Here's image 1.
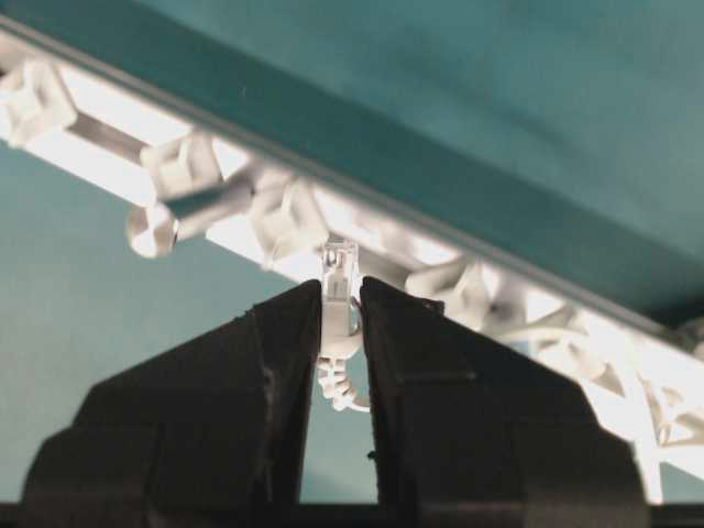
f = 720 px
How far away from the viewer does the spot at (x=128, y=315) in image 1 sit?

25.2 cm.

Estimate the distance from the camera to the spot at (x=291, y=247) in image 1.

19.7 cm.

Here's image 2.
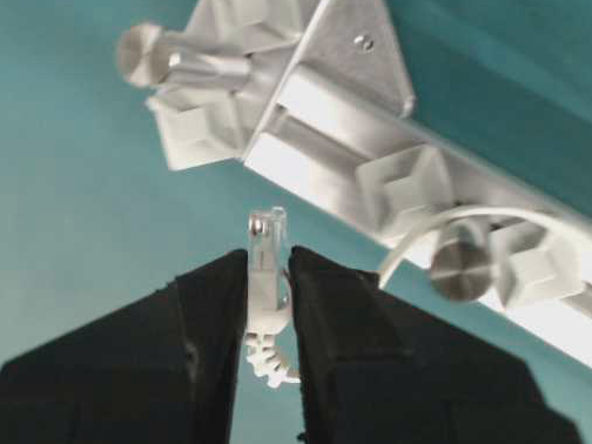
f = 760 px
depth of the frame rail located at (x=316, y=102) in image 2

19.1 cm.

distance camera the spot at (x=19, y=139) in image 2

24.7 cm.

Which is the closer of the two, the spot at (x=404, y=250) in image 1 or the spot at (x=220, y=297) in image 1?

The spot at (x=404, y=250) in image 1.

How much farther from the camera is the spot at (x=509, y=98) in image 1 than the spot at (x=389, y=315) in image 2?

10.7 cm.

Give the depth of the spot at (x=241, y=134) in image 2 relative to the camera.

19.3 cm.

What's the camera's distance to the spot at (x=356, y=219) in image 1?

19.7 cm.

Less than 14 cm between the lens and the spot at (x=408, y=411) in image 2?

Yes.

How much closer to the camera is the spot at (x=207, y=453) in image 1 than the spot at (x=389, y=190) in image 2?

11.0 cm.

